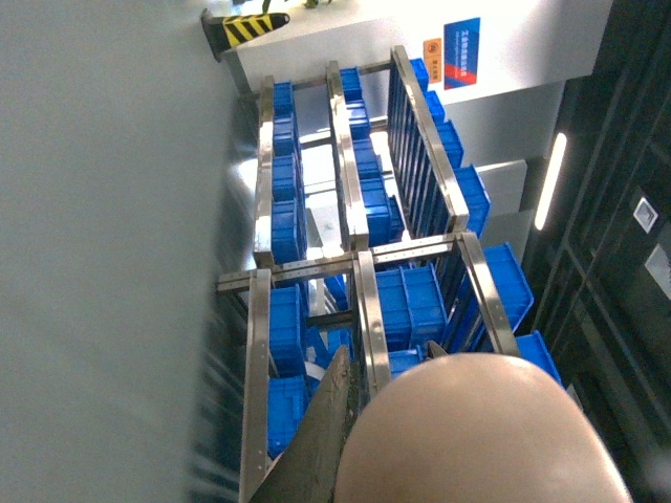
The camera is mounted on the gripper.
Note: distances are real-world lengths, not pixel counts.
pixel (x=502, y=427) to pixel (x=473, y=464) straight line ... 0.9 cm
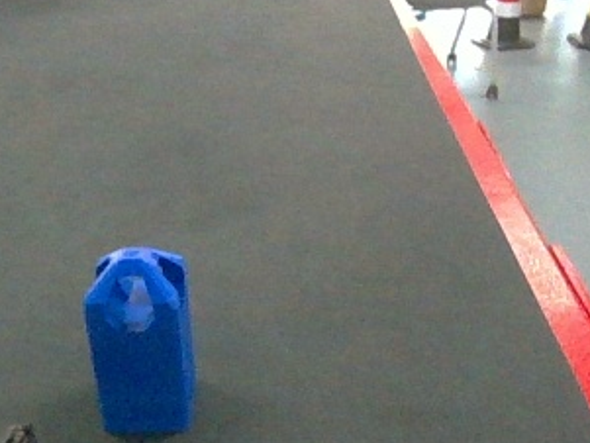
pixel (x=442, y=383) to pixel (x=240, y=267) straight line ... 18.1 cm
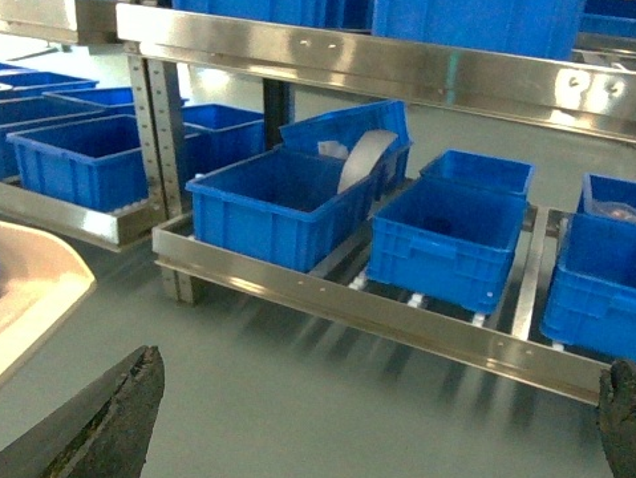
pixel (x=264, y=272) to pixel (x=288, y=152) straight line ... 54.8 cm
